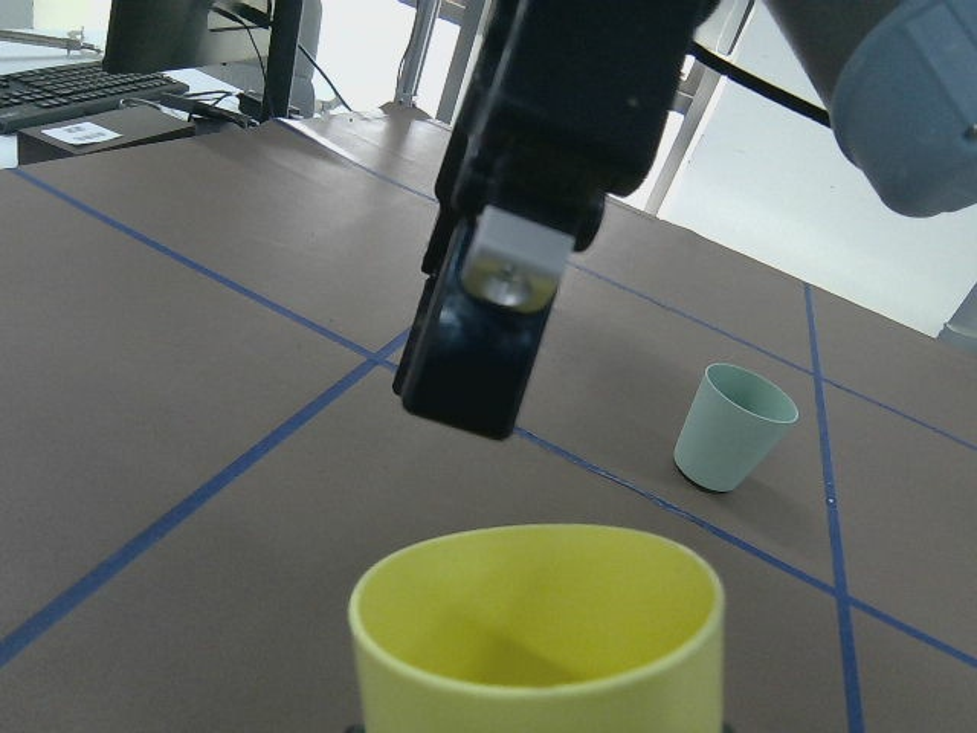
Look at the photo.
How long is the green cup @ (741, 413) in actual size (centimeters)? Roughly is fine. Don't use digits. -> Ten centimetres.
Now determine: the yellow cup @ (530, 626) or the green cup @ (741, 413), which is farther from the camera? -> The green cup.
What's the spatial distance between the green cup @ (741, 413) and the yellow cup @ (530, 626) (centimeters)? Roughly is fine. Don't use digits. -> Forty-one centimetres.
